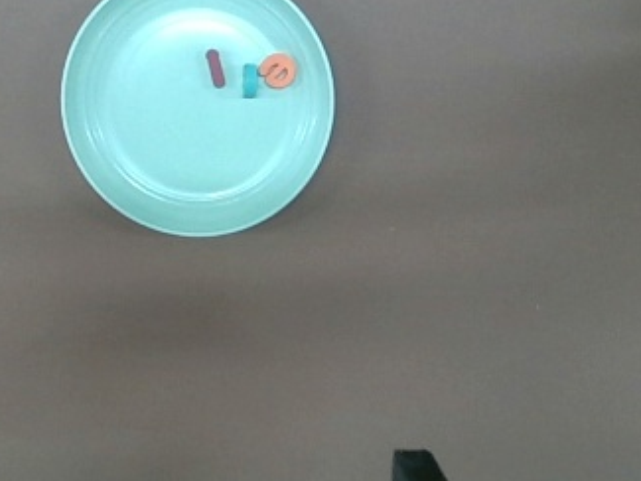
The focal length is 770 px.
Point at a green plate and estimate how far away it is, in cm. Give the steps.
Location: (196, 158)
Edge pixels: (62, 100), (334, 100)
Apparent size = 334 - 62 = 272 px
Physical size ≈ 19.7 cm
Distance from the camera = focal length · physical size / apparent size = 770 · 19.7 / 272 = 55.8 cm
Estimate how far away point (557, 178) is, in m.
0.58
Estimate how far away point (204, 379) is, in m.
0.62
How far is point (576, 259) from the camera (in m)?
0.60
